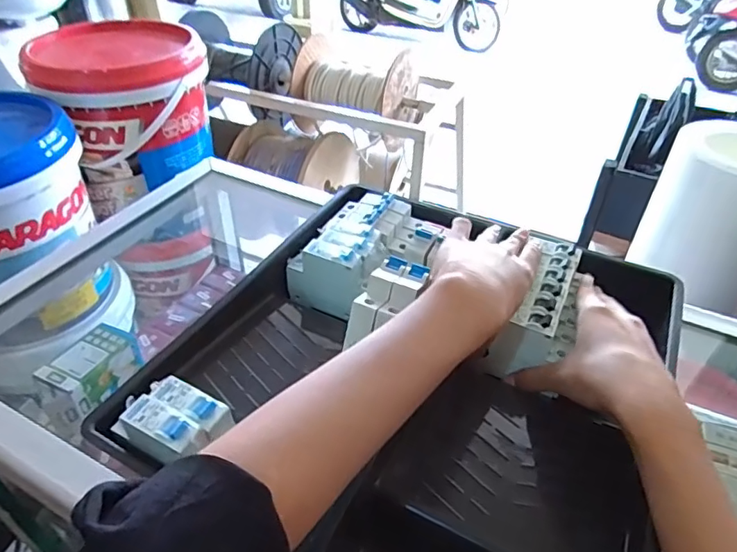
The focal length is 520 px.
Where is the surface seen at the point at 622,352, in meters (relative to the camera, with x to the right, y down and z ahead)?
(0.146, 0.044, 0.302)

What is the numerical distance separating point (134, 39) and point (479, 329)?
1.035 meters

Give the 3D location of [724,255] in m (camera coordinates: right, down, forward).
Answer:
(0.652, -0.037, 0.959)

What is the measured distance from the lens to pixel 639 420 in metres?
0.267

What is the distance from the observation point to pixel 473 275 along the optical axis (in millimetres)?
292

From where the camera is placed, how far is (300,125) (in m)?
1.576

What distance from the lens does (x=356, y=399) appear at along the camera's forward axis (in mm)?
230

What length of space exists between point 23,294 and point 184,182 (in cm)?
21.8

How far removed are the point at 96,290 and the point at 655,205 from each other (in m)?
1.063

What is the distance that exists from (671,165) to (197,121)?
92.3 cm

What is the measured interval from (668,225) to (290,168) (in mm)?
891

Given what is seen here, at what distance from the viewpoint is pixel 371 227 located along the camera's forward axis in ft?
1.443

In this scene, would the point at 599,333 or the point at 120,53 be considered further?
the point at 120,53

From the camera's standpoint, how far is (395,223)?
0.460 metres

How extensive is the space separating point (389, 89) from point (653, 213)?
27.45 inches

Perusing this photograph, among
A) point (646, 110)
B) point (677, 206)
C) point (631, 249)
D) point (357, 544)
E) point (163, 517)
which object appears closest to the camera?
point (163, 517)

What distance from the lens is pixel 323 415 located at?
22.1 centimetres

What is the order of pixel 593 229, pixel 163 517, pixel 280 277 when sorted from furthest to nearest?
1. pixel 593 229
2. pixel 280 277
3. pixel 163 517

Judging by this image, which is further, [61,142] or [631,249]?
[631,249]

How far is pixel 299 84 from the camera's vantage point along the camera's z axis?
1.455 metres

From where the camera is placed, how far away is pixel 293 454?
0.675 feet

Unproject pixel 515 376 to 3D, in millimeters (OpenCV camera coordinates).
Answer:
(106, 72, 376)

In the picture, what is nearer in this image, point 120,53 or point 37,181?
point 37,181
